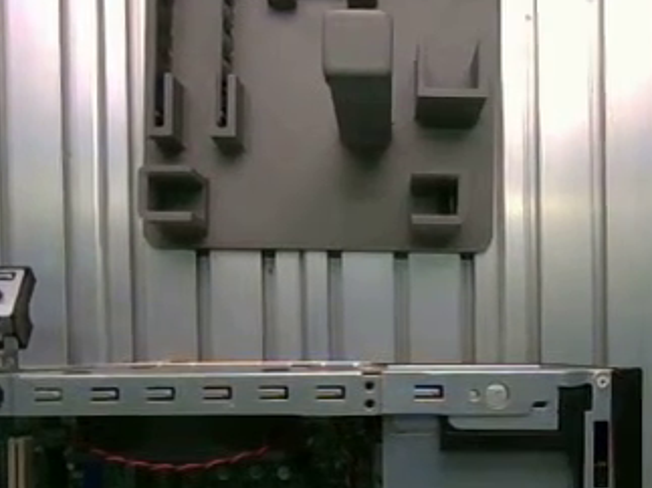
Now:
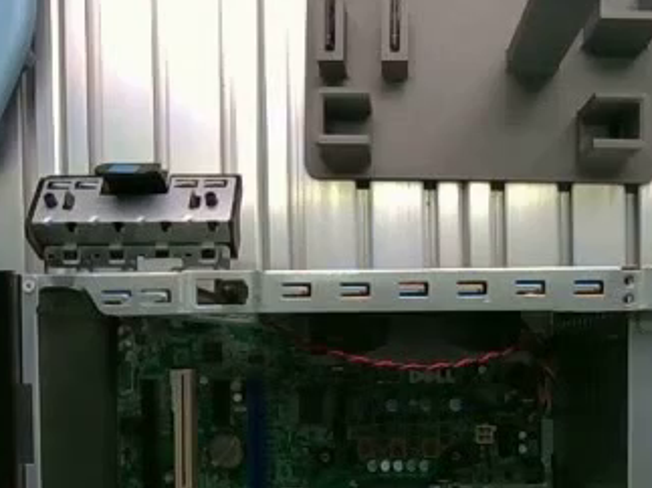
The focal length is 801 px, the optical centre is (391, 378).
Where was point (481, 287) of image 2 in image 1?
[226, 392]
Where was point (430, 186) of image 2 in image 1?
[269, 254]
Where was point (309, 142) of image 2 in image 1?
[141, 215]
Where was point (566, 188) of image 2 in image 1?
[402, 256]
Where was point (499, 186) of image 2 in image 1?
[336, 255]
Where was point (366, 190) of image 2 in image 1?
[206, 258]
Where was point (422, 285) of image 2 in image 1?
[169, 390]
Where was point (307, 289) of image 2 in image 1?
[59, 393]
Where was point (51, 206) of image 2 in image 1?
out of view
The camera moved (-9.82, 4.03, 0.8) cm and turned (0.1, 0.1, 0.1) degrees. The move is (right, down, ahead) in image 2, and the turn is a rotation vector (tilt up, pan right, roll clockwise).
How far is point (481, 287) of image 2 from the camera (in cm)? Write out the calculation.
Same point in image 1: (226, 392)
Lens distortion: small
Corrected for the turn = (226, 392) rotated by (-0.1, -0.1, -0.1) degrees = (225, 394)
Shift in x = 225 - 481 = -256 px
Pixels from centre = 225 - 391 = -166 px
Depth = (focal length * move right - pixels from centre * move ahead) / shift = (801 * (-9.82) - (-166) * 0.8) / (-256) = (-7865.82 - (-132.8)) / (-256) = -7733.02 / (-256) = 30.2 cm
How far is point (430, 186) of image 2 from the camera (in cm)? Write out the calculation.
Same point in image 1: (269, 254)
Lens distortion: small
Corrected for the turn = (269, 254) rotated by (-0.1, -0.1, -0.1) degrees = (267, 256)
Shift in x = 267 - 430 = -163 px
Pixels from centre = 267 - 391 = -124 px
Depth = (focal length * move right - pixels from centre * move ahead) / shift = (801 * (-9.82) - (-124) * 0.8) / (-163) = (-7865.82 - (-99.2)) / (-163) = -7766.62 / (-163) = 47.6 cm
